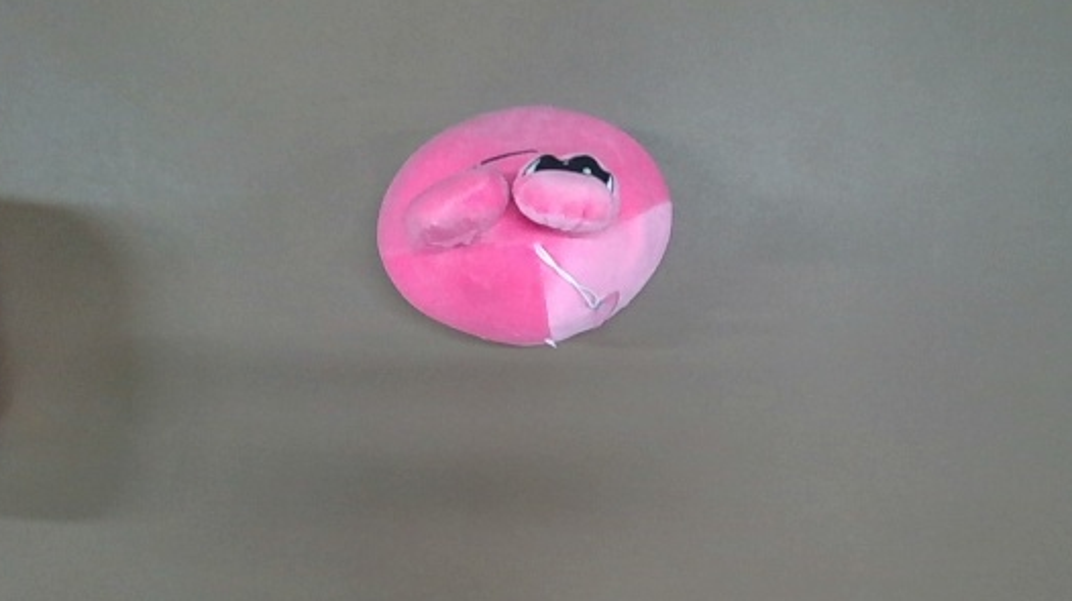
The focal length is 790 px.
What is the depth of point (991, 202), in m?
0.56
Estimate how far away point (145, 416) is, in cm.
62.2
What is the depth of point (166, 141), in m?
0.58
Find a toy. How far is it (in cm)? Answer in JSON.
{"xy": [530, 225], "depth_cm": 43.3}
